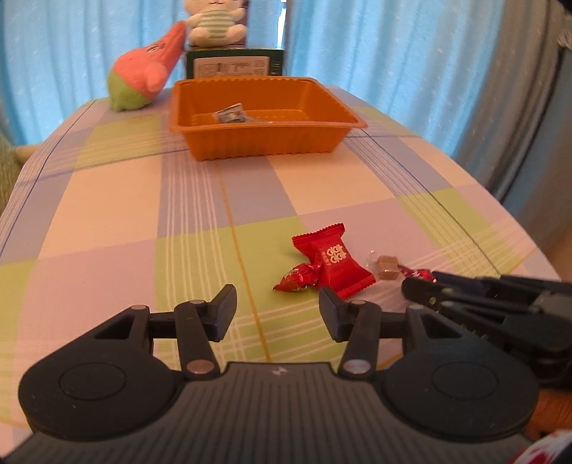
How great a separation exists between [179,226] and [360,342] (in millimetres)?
229

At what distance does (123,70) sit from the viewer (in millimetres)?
431

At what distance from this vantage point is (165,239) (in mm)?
244

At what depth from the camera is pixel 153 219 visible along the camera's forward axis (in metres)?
0.262

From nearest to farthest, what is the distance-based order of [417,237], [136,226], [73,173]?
[136,226], [417,237], [73,173]

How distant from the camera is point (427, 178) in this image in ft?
1.272

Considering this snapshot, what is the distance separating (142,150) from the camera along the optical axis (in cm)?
36.5

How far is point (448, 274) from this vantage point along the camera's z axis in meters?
0.182

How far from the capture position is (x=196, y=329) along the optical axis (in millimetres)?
77

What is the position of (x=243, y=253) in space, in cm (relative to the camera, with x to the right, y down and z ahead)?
(-3.2, 2.5, 24.3)

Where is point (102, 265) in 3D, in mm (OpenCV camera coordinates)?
(-167, 37, 210)

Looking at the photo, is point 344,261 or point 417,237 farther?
point 417,237

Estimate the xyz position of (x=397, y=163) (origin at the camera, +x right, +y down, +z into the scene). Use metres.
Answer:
(0.200, -0.105, 0.411)

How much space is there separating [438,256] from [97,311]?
0.344m

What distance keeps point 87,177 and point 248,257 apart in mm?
271

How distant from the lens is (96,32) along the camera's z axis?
0.558 meters

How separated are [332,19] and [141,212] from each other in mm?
847

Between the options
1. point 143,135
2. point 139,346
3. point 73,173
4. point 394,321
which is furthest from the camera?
point 143,135

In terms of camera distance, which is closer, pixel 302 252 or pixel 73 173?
pixel 302 252

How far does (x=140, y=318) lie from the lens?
0.080 m

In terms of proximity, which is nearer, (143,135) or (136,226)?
(136,226)

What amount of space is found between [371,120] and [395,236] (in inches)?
15.04

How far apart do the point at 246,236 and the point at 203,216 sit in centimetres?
5.4
